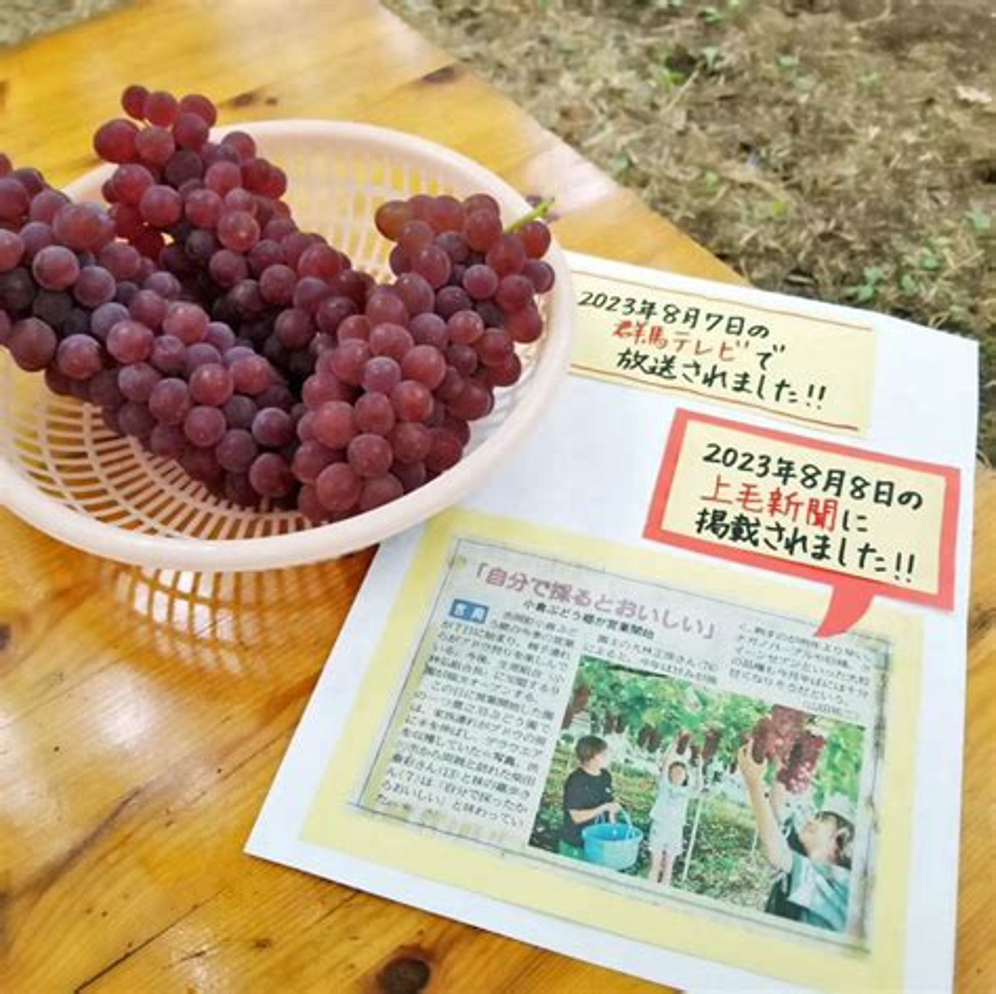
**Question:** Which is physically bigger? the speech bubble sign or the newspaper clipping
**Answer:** The newspaper clipping

